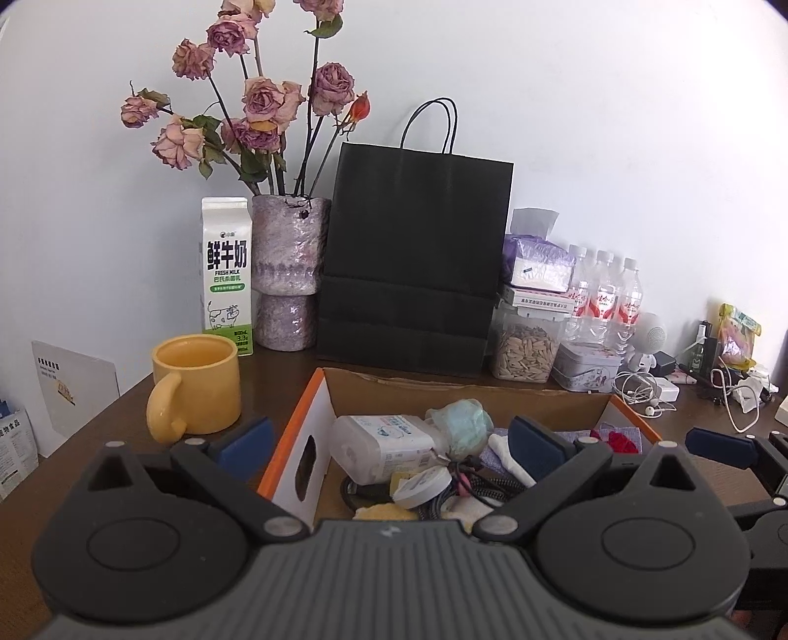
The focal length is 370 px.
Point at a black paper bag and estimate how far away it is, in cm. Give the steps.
Position in the image: (417, 227)
Opposite edges: (330, 221), (502, 244)
Span in the image = √((502 − 330)² + (244 − 221)²) = 174 px
Real span ≈ 24.6 cm
Distance from the camera = focal length × real span ÷ span in the image = 370 × 24.6 ÷ 174 = 52.3 cm
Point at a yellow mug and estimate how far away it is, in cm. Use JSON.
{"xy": [195, 396], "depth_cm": 31.1}
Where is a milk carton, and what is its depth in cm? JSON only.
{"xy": [225, 247], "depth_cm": 46.3}
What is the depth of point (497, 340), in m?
0.552
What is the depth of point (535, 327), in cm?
52.8
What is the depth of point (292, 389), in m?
0.453
